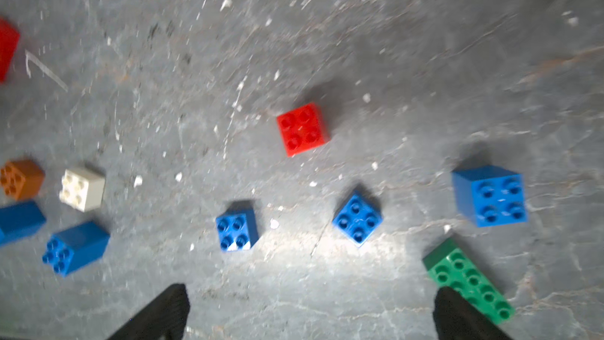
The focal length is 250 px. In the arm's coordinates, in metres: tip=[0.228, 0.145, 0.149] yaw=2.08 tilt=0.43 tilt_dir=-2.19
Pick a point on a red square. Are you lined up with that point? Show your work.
Red square: pixel (303, 130)
Going straight down, the gripper lands at: (344, 204)
Error right in the image ≈ -0.031 m
Error up in the image ≈ 0.060 m
Image right, in the arm's axes = (cos(yaw), sin(yaw)) = (cos(2.08), sin(2.08)) = (-0.487, 0.873)
Image up, in the arm's axes = (-sin(yaw), cos(yaw)) = (-0.873, -0.487)
Move = error right × image right + error up × image up = -0.031 × (-0.487, 0.873) + 0.060 × (-0.873, -0.487) = (-0.037, -0.056) m
Goal = tip + move = (0.228, 0.145) + (-0.037, -0.056) = (0.191, 0.089) m
Distance to move = √((-0.037)² + (-0.056)²) = 0.067 m
Lined up (within 0.02 m)? 0.067 ≥ 0.02, so no
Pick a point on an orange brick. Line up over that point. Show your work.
Orange brick: pixel (21, 178)
Going straight down, the gripper lands at: (344, 204)
Error right in the image ≈ -0.368 m
Error up in the image ≈ 0.007 m
Image right, in the arm's axes = (cos(yaw), sin(yaw)) = (cos(2.08), sin(2.08)) = (-0.487, 0.873)
Image up, in the arm's axes = (-sin(yaw), cos(yaw)) = (-0.873, -0.487)
Move = error right × image right + error up × image up = -0.368 × (-0.487, 0.873) + 0.007 × (-0.873, -0.487) = (0.173, -0.325) m
Goal = tip + move = (0.228, 0.145) + (0.173, -0.325) = (0.401, -0.180) m
Distance to move = √(0.173² + (-0.325)²) = 0.368 m
Lined up already (within 0.02 m)? 0.368 ≥ 0.02, so no
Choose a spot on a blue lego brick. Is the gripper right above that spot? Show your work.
Blue lego brick: pixel (76, 245)
Going straight down, the gripper lands at: (344, 204)
Error right in the image ≈ -0.274 m
Error up in the image ≈ -0.052 m
Image right, in the arm's axes = (cos(yaw), sin(yaw)) = (cos(2.08), sin(2.08)) = (-0.487, 0.873)
Image up, in the arm's axes = (-sin(yaw), cos(yaw)) = (-0.873, -0.487)
Move = error right × image right + error up × image up = -0.274 × (-0.487, 0.873) + (-0.052) × (-0.873, -0.487) = (0.179, -0.214) m
Goal = tip + move = (0.228, 0.145) + (0.179, -0.214) = (0.407, -0.069) m
Distance to move = √(0.179² + (-0.214)²) = 0.279 m
Lined up (within 0.02 m)? 0.279 ≥ 0.02, so no
